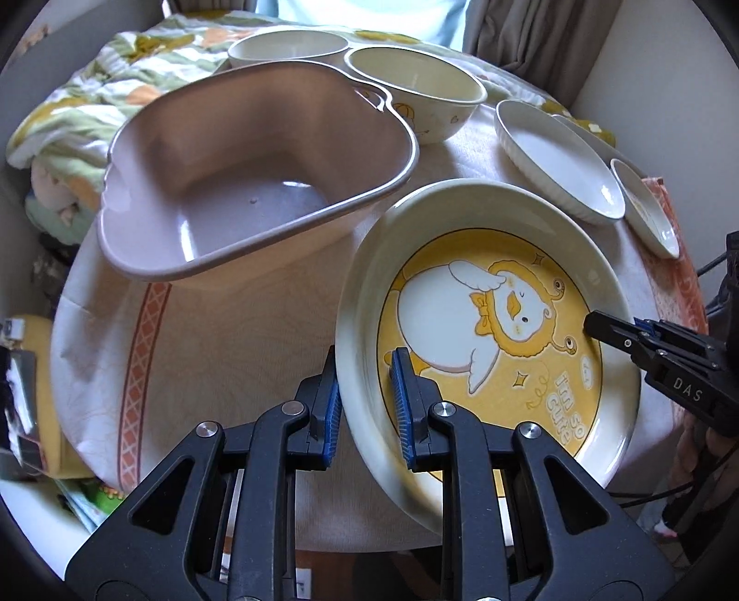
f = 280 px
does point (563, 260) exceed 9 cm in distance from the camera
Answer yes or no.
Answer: yes
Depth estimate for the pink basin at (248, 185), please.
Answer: 16.5 cm
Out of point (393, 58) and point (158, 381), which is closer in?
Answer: point (158, 381)
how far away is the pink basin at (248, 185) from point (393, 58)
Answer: 17.6 cm
